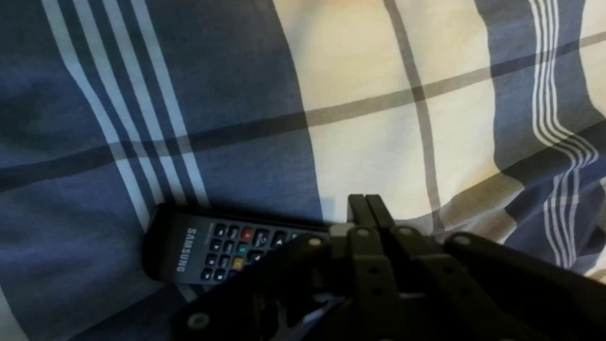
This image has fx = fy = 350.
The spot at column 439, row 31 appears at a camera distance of 9.0 in.
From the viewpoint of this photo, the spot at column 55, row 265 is 6.0 in away.
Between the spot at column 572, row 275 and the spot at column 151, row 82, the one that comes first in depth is the spot at column 572, row 275.
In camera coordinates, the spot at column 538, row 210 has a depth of 12.1 in.
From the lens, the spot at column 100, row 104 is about 6.0 in away.
